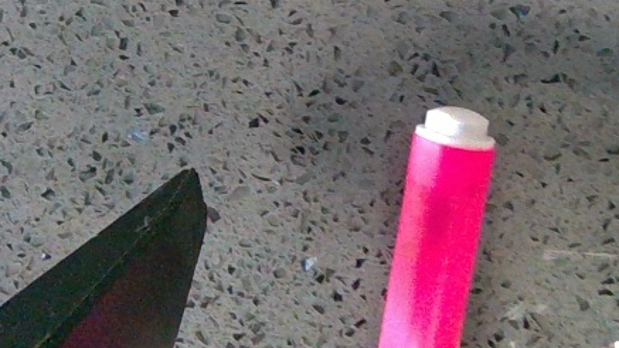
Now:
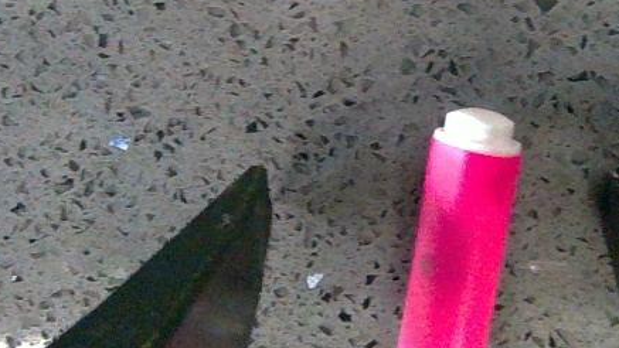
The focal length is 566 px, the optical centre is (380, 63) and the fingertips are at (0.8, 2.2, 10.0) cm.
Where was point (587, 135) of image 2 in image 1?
[558, 133]
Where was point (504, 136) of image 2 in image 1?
[478, 132]
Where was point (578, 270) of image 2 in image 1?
[550, 258]
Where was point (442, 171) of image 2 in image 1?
[421, 164]
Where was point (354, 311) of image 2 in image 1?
[345, 292]
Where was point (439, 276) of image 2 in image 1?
[417, 260]
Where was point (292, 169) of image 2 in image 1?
[290, 161]
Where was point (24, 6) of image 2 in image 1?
[55, 13]
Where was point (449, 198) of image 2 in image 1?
[427, 189]
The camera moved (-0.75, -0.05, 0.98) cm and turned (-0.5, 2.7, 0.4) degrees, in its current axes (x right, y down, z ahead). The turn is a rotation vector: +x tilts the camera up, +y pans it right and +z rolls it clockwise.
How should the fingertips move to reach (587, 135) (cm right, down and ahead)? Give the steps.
In image 1: (558, 133)
Lens distortion: small
With the camera's turn undone = (558, 133) rotated by (0.5, -2.7, -0.4) degrees = (529, 126)
Shift in x = 529 - 587 = -58 px
Pixels from centre = 529 - 380 = 149 px
Depth = (focal length × move right - pixels from centre × move ahead) / shift = (566 × (-0.75) - 149 × 0.98) / (-58) = (-424.5 - 146.02) / (-58) = -570.52 / (-58) = 9.8 cm
Right of the camera = (x - centre x) × depth / focal length = (587 - 380) × 9.8 / 566 = 3.6 cm
Down from the camera = (y - centre y) × depth / focal length = (135 - 63) × 9.8 / 566 = 1.2 cm
Offset = (right, down, depth) - fingertips = (3.6, 1.2, 9.8) - (0.8, 2.2, 10.0) = (2.8, -1.0, -0.2) cm
Between the fingers? maybe
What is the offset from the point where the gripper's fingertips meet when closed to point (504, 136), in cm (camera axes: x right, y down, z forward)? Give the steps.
In image 1: (478, 132)
Lens distortion: small
With the camera's turn undone = (478, 132) rotated by (0.5, -2.7, -0.4) degrees = (451, 126)
Shift in x = 451 - 504 = -53 px
Pixels from centre = 451 - 380 = 71 px
Depth = (focal length × move right - pixels from centre × move ahead) / shift = (566 × (-0.75) - 71 × 0.98) / (-53) = (-424.5 - 69.58) / (-53) = -494.08 / (-53) = 9.3 cm
Right of the camera = (x - centre x) × depth / focal length = (504 - 380) × 9.3 / 566 = 2.0 cm
Down from the camera = (y - centre y) × depth / focal length = (136 - 63) × 9.3 / 566 = 1.2 cm
Offset = (right, down, depth) - fingertips = (2.0, 1.2, 9.3) - (0.8, 2.2, 10.0) = (1.2, -1.0, -0.7) cm
Between the fingers? maybe
